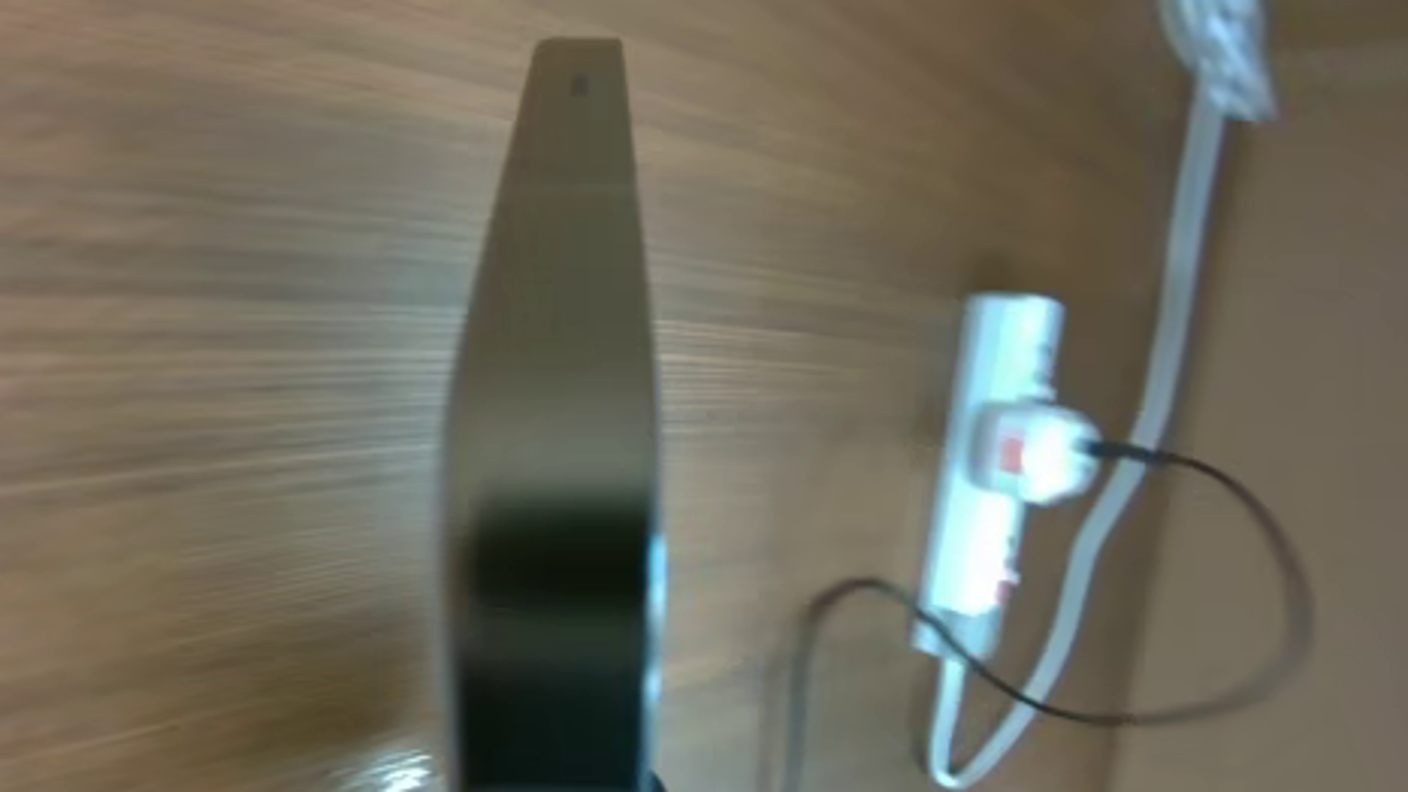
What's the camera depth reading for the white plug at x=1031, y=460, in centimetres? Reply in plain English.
About 49.7 centimeters.
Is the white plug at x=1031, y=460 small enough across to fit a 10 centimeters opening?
Yep.
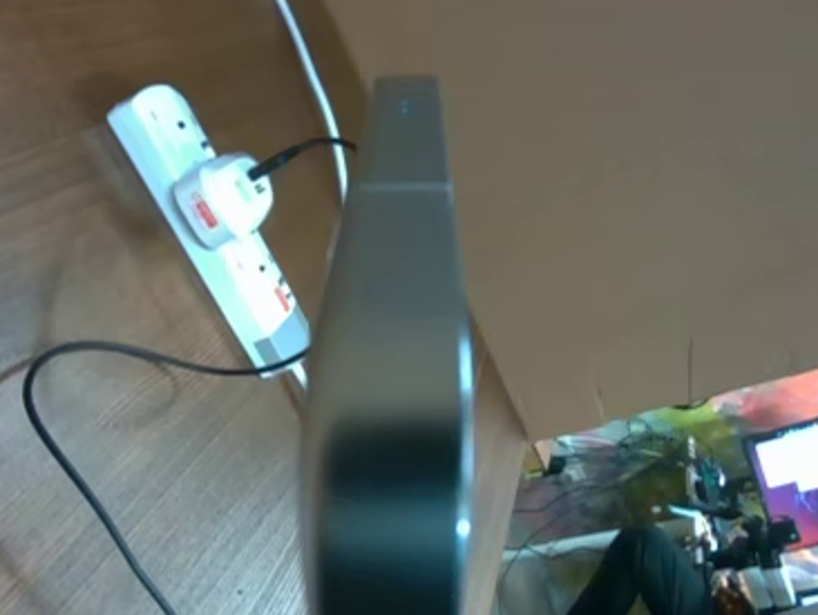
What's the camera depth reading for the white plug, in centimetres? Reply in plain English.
About 45.2 centimeters.
